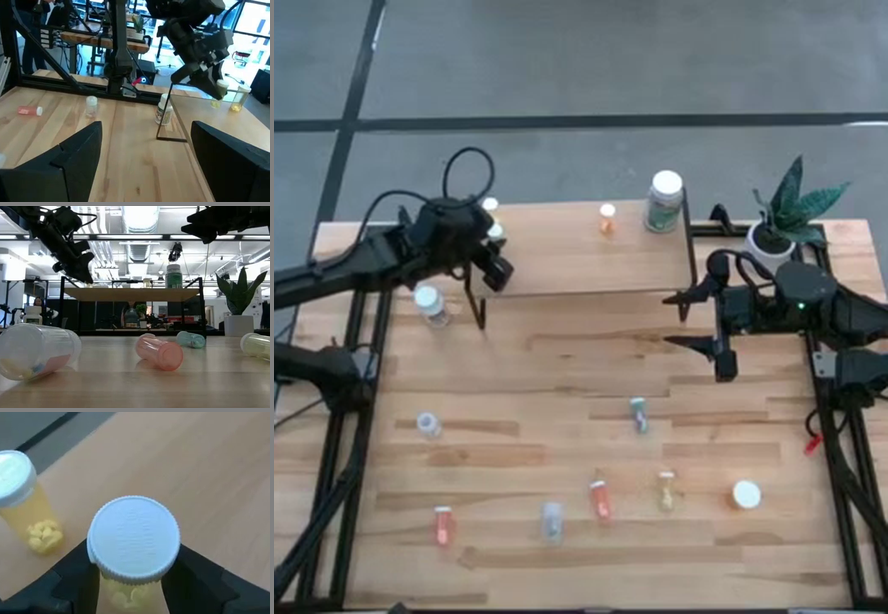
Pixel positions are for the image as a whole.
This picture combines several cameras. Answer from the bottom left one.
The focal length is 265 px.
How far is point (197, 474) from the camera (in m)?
0.170
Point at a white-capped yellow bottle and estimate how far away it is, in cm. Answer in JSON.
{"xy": [133, 547], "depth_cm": 7.3}
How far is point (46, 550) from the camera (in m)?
0.149
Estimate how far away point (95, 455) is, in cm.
19.0
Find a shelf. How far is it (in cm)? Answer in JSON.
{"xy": [234, 474], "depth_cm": 16.6}
